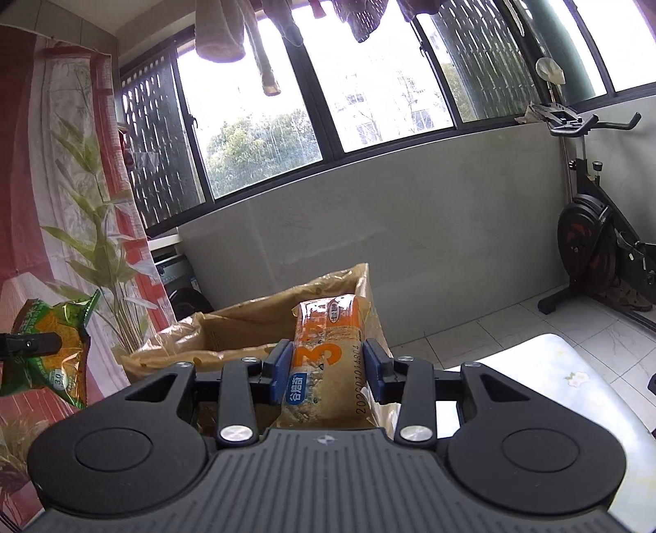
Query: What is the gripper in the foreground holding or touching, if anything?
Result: The gripper is holding an orange and tan plastic food packet between its jaws.
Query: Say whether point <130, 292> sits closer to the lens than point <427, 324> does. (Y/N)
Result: Y
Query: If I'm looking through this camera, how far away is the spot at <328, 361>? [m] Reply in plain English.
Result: The spot at <328, 361> sits 0.13 meters from the camera.
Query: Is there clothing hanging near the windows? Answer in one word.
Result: Yes
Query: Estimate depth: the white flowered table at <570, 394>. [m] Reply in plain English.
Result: Seen from the camera, the white flowered table at <570, 394> lies at a depth of 0.30 meters.
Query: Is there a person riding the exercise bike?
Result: No, nobody is on the exercise bike.
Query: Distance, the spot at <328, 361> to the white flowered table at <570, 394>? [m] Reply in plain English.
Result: The real-world distance between the spot at <328, 361> and the white flowered table at <570, 394> is approximately 0.40 meters.
